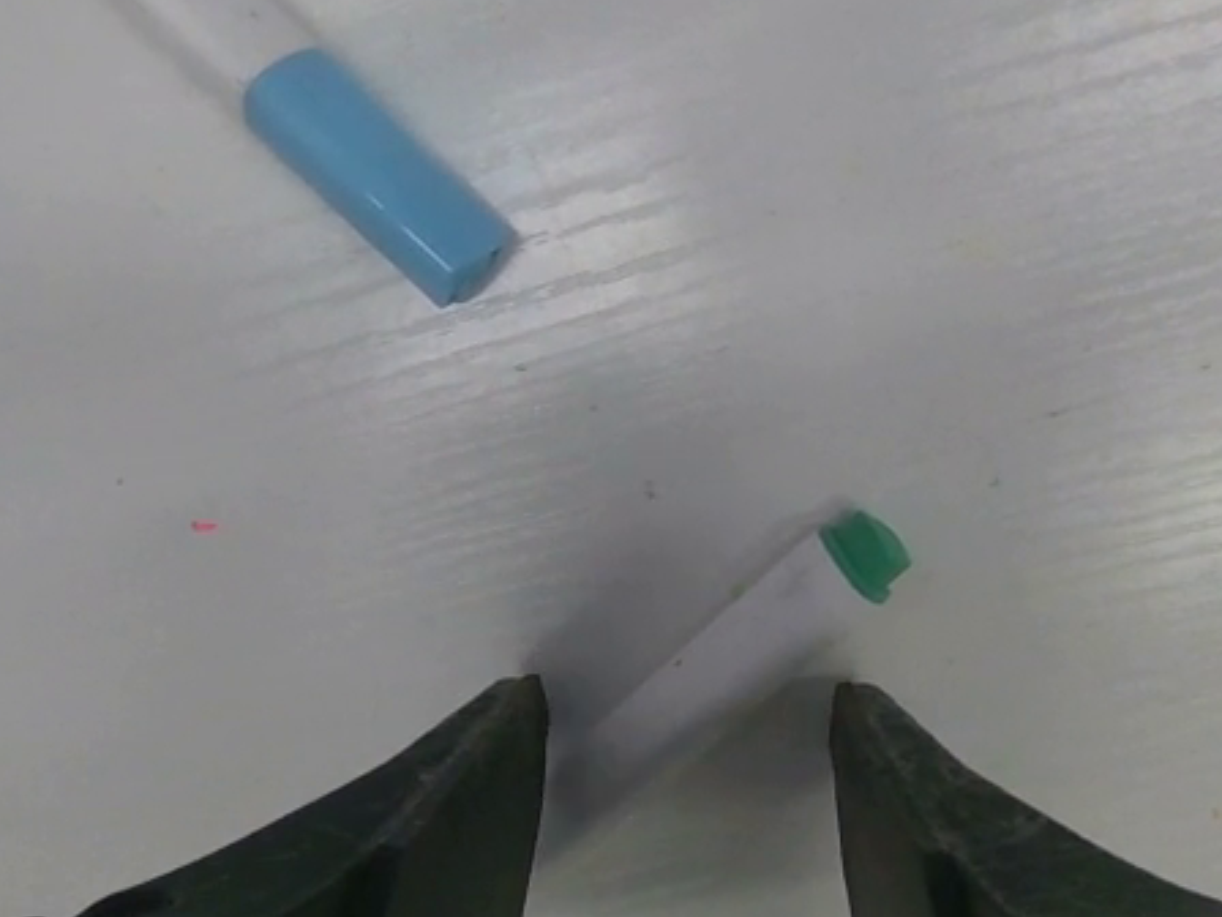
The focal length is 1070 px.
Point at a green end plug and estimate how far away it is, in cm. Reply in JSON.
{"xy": [868, 552], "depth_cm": 13.7}
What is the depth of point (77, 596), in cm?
14.9
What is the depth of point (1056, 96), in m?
0.121
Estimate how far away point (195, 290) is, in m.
0.133
